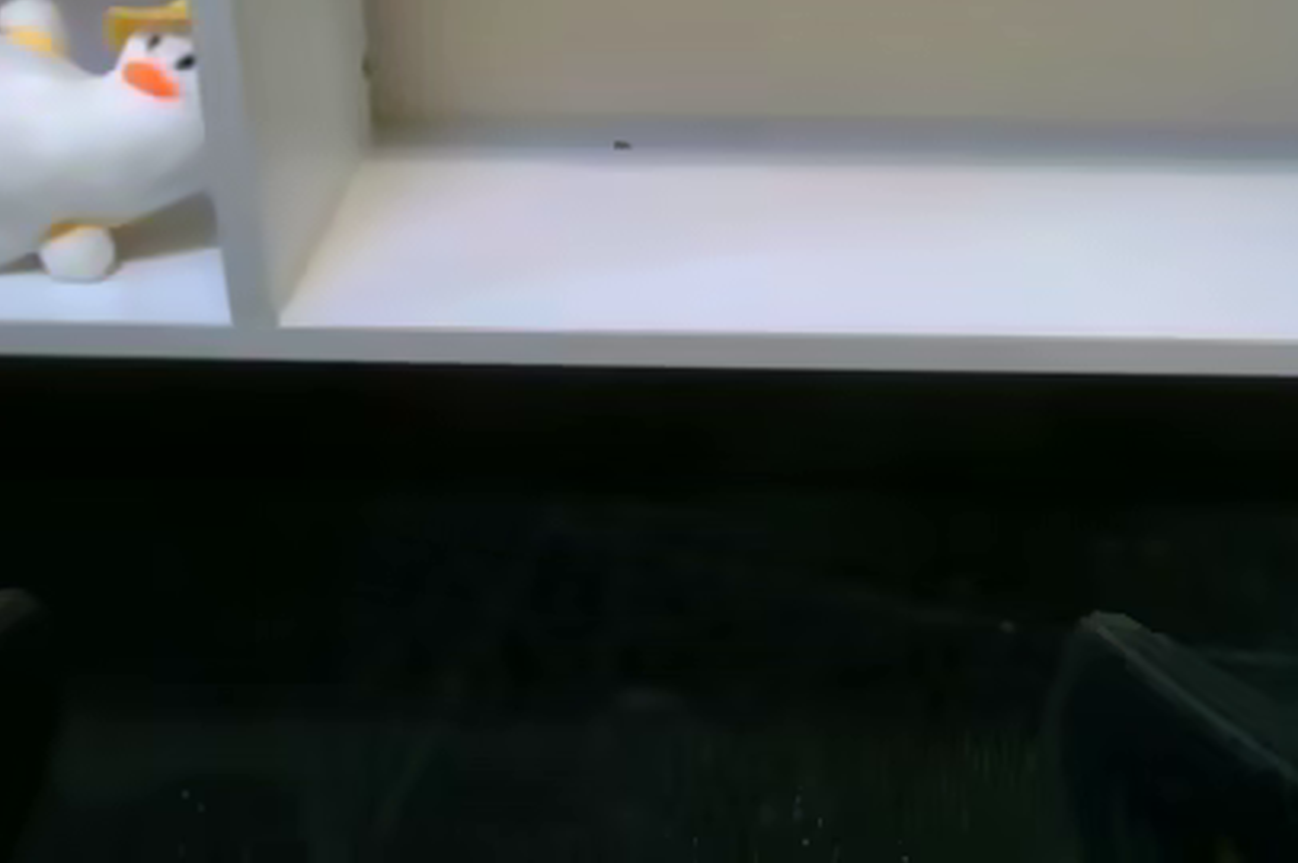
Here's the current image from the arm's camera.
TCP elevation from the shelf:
86 mm.
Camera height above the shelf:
161 mm.
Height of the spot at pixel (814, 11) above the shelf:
50 mm.
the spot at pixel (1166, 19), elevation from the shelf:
50 mm.
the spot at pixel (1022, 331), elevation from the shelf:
0 mm.
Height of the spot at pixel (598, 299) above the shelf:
0 mm.
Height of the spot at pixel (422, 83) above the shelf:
16 mm.
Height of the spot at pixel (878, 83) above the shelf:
19 mm.
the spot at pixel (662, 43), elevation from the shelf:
35 mm.
